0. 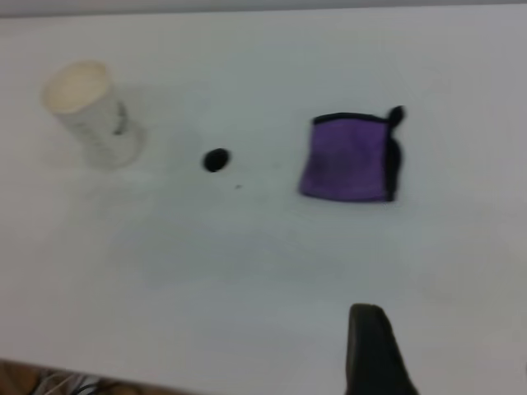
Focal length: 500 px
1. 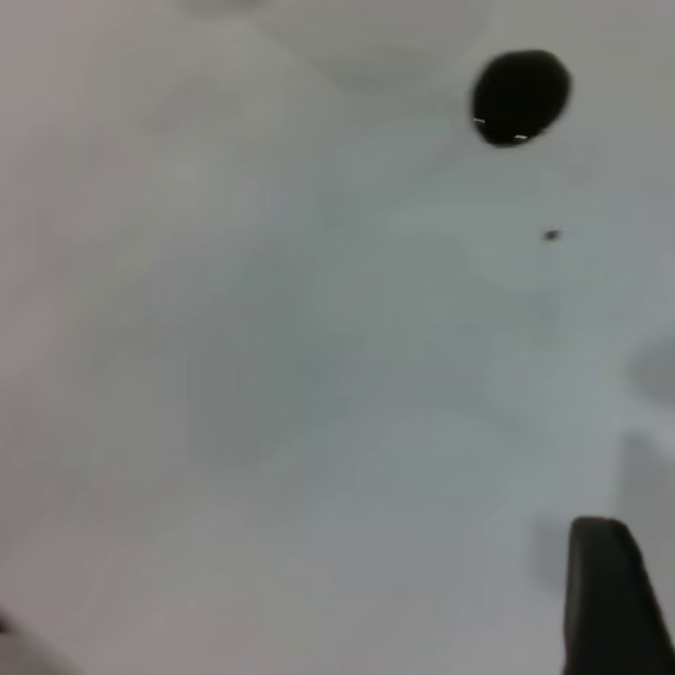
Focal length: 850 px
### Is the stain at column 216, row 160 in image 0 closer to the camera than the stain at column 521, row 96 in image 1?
no

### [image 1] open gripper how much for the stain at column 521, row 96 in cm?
3.7

